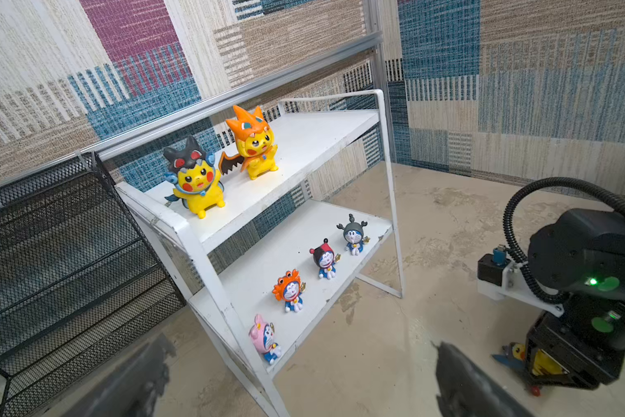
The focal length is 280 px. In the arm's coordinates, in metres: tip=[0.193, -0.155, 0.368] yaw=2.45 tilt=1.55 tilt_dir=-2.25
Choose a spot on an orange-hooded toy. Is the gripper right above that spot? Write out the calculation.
Orange-hooded toy: pixel (252, 131)
Spot straight below the gripper: below the picture
Offset right in the picture ≈ -0.036 m
Offset up in the picture ≈ 0.199 m
Picture right, in the arm's axes = (cos(yaw), sin(yaw)) = (cos(2.45), sin(2.45)) = (-0.770, 0.638)
Picture up, in the arm's axes = (-sin(yaw), cos(yaw)) = (-0.638, -0.770)
Move = offset right × picture right + offset up × picture up = -0.036 × (-0.770, 0.638) + 0.199 × (-0.638, -0.770) = (-0.099, -0.176) m
Goal = tip + move = (0.193, -0.155) + (-0.099, -0.176) = (0.094, -0.331) m
Length of the move = √((-0.099)² + (-0.176)²) = 0.202 m
Lined up (within 0.02 m)? 0.202 ≥ 0.02, so no
